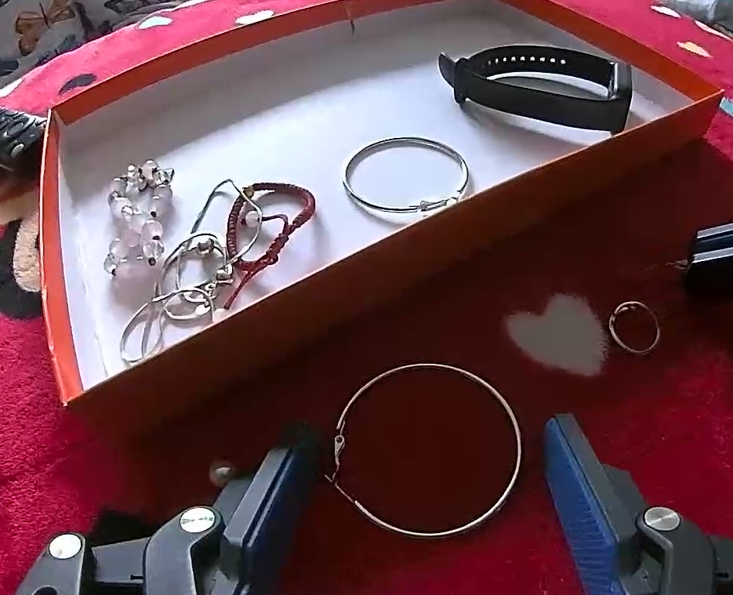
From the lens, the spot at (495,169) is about 0.185 m away.
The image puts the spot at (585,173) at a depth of 0.156 m.
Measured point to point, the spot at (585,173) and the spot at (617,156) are 0.020 m apart.
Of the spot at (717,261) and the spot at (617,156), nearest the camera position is the spot at (717,261).
